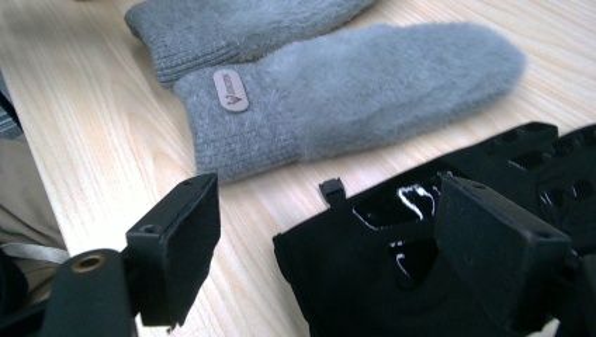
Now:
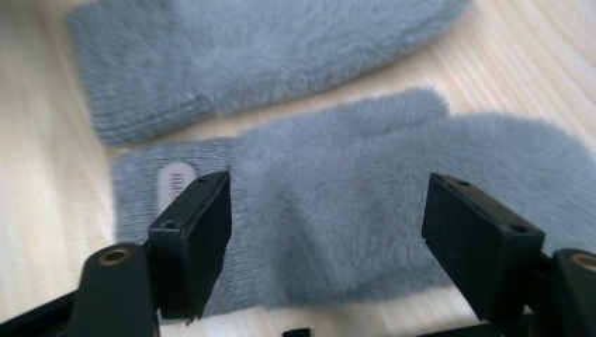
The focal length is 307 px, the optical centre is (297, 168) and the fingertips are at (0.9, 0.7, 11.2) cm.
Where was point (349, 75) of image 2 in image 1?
[328, 21]
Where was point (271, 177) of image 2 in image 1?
[291, 70]
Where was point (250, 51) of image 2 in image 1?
[260, 11]
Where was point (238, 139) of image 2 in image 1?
[261, 61]
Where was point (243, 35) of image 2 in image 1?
[253, 3]
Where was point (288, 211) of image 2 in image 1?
[306, 85]
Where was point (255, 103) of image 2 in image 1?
[267, 45]
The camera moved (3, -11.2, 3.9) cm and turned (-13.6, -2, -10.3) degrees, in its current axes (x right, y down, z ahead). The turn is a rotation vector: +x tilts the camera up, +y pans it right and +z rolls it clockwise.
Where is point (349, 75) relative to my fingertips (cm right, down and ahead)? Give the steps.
Same point in image 1: (328, 21)
Lens distortion: small
Corrected for the turn = (328, 21) rotated by (13.6, 2, 10.3) degrees = (382, -72)
Disparity in y = -72 - 75 = -147 px
Pixels from centre = -72 - 168 = -240 px
Depth = (focal length · move down - pixels from centre · move ahead) / disparity = (307 · (-11.2) - (-240) · 3.9) / (-147) = (-3438.4 - (-936)) / (-147) = -2502.4 / (-147) = 17.0 cm
Right of the camera = (x - centre x) · depth / focal length = (349 - 297) · 17.0 / 307 = 2.9 cm
Down from the camera = (y - centre y) · depth / focal length = (75 - 168) · 17.0 / 307 = -5.1 cm
Offset = (right, down, depth) - fingertips = (2.9, -5.1, 17.0) - (0.9, 0.7, 11.2) = (2.0, -5.8, 5.8) cm
Would the fingertips close on that exact spot? no
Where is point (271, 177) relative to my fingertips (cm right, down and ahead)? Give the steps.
Same point in image 1: (291, 70)
Lens distortion: small
Corrected for the turn = (291, 70) rotated by (13.6, 2, 10.3) degrees = (328, -17)
Disparity in y = -17 - 177 = -194 px
Pixels from centre = -17 - 168 = -185 px
Depth = (focal length · move down - pixels from centre · move ahead) / disparity = (307 · (-11.2) - (-185) · 3.9) / (-194) = (-3438.4 - (-721.5)) / (-194) = -2716.9 / (-194) = 14.0 cm
Right of the camera = (x - centre x) · depth / focal length = (271 - 297) · 14.0 / 307 = -1.2 cm
Down from the camera = (y - centre y) · depth / focal length = (177 - 168) · 14.0 / 307 = 0.4 cm
Offset = (right, down, depth) - fingertips = (-1.2, 0.4, 14.0) - (0.9, 0.7, 11.2) = (-2.1, -0.3, 2.8) cm
Would the fingertips close on that exact spot? no
